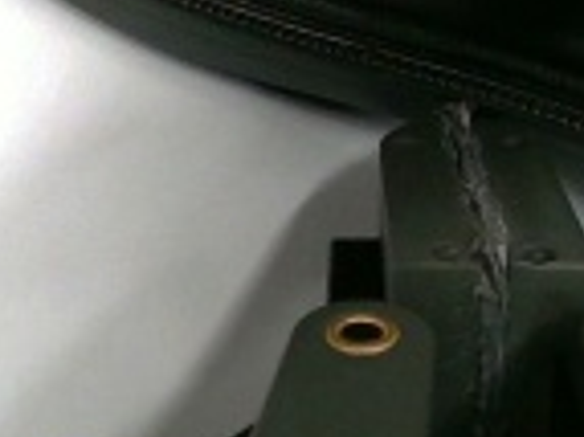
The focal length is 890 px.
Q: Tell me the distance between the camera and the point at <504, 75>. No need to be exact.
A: 0.10 m
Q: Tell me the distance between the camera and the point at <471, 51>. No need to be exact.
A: 0.10 m
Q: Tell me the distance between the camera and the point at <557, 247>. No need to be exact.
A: 0.08 m
